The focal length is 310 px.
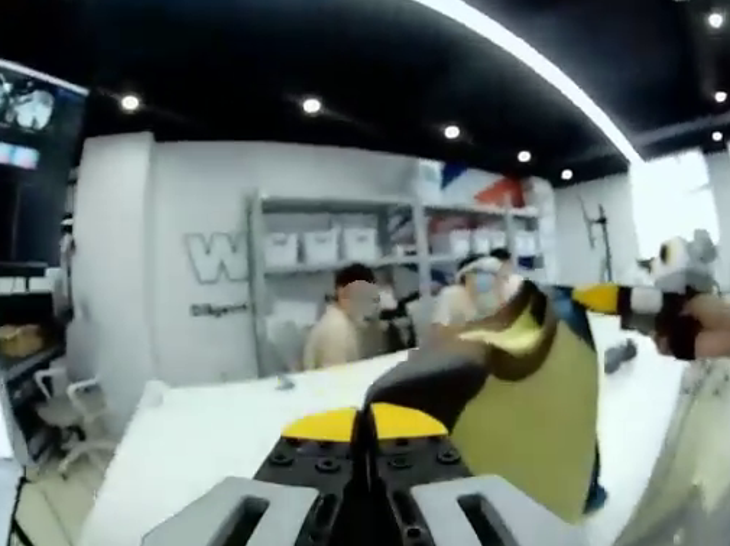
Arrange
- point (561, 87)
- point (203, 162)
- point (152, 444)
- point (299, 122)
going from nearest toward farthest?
point (152, 444), point (561, 87), point (203, 162), point (299, 122)

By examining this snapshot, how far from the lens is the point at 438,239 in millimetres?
3358

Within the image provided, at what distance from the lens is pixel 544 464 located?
0.425 feet

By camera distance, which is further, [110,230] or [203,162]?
[203,162]

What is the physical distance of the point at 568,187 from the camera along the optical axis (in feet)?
14.803

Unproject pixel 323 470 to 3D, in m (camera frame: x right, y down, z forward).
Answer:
(-0.011, 0.053, 0.069)

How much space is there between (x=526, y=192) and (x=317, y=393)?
4.906 metres

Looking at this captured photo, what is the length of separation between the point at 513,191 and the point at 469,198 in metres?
1.042

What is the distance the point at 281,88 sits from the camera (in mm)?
2537

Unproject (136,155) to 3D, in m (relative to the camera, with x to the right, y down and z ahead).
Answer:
(-2.017, -1.038, 2.022)

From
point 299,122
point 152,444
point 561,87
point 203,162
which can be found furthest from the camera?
point 299,122

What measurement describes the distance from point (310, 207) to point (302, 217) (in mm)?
258

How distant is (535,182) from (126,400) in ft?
19.868

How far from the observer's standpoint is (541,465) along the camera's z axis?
12.9 centimetres

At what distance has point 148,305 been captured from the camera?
2.138 metres

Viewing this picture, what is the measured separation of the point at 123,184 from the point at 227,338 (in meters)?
1.717

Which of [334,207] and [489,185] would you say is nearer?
[334,207]

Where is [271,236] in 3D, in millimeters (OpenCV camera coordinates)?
(-737, -289, 2330)

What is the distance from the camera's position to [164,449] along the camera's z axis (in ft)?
1.743

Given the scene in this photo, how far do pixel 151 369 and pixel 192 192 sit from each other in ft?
5.414

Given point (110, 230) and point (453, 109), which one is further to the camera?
point (453, 109)

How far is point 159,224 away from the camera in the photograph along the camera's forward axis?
2.342m

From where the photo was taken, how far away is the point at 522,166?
4.629 meters
